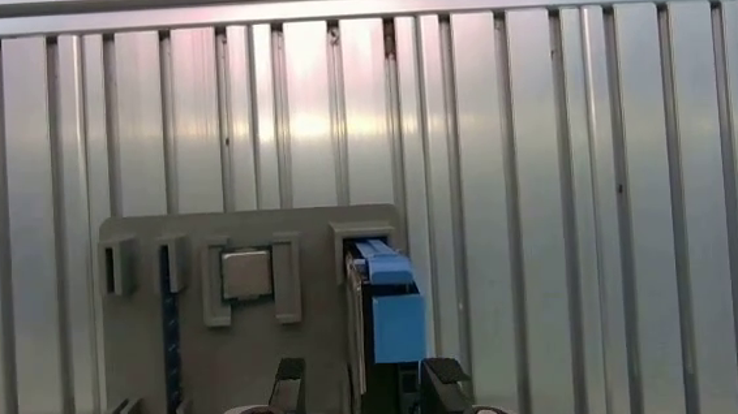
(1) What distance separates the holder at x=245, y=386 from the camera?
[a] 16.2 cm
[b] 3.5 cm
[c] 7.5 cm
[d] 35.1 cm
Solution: [d] 35.1 cm
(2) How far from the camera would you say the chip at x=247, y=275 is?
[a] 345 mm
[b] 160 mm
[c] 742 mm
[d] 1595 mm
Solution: [a] 345 mm
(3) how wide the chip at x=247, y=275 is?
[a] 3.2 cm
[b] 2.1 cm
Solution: [a] 3.2 cm
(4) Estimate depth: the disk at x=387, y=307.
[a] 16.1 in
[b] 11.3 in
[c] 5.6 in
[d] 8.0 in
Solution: [d] 8.0 in
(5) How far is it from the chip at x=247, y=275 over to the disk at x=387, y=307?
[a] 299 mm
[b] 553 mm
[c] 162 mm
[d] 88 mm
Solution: [c] 162 mm
